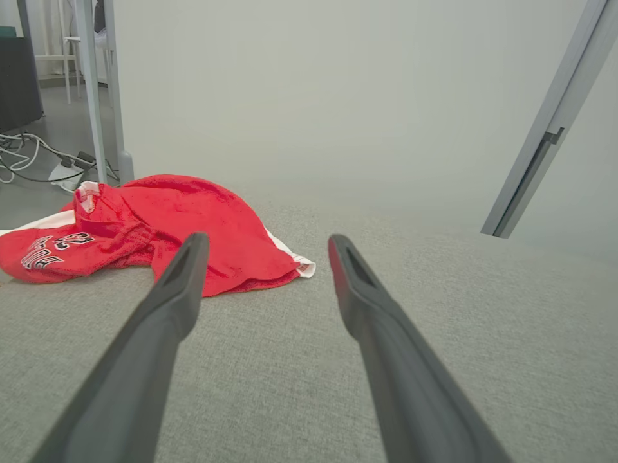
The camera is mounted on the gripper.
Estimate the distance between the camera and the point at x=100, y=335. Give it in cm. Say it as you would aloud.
Twenty-two centimetres
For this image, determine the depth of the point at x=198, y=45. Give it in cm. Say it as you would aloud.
Seventy centimetres
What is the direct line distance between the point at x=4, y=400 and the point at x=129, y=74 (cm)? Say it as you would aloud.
Eighty-five centimetres
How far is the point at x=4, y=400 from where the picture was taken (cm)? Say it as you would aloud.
Seventeen centimetres
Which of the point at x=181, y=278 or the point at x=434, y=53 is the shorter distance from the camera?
The point at x=181, y=278
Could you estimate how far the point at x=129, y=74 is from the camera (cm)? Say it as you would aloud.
Seventy-seven centimetres
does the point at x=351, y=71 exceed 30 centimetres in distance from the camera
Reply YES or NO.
YES
